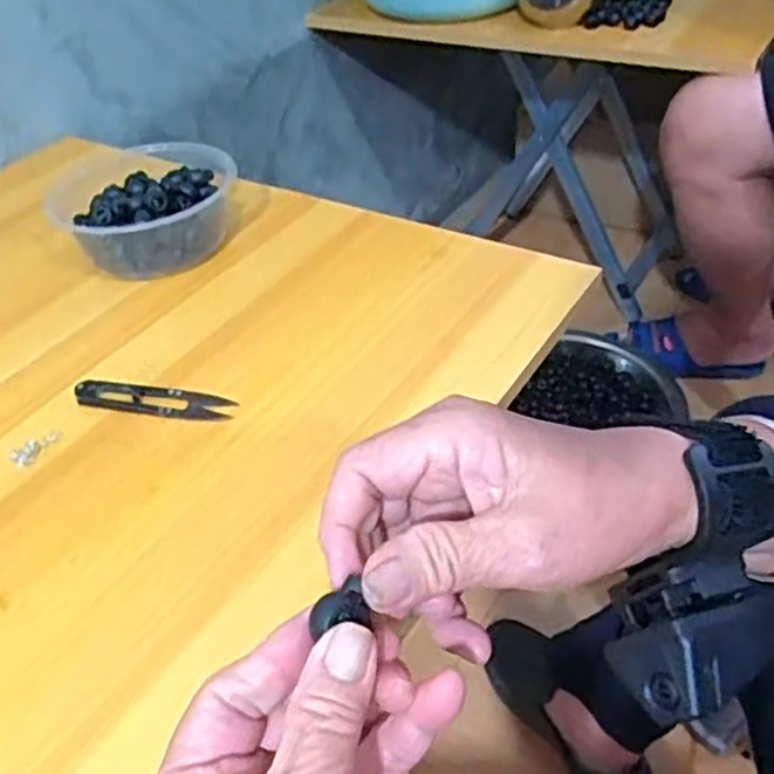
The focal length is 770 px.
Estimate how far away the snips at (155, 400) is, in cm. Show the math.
Edges: (73, 391), (230, 411)
Real size ≈ 9.8 cm
Size in pixels = √((230 − 73)² + (411 − 391)²) = 158 px
Depth = focal length × real size ÷ size in pixels = 770 × 9.8 ÷ 158 = 47.8 cm
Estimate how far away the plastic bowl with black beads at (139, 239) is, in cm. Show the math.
Edges: (45, 210), (230, 210)
Real size ≈ 14.4 cm
Size in pixels = 230 − 45 = 185 px
Depth = focal length × real size ÷ size in pixels = 770 × 14.4 ÷ 185 = 59.9 cm
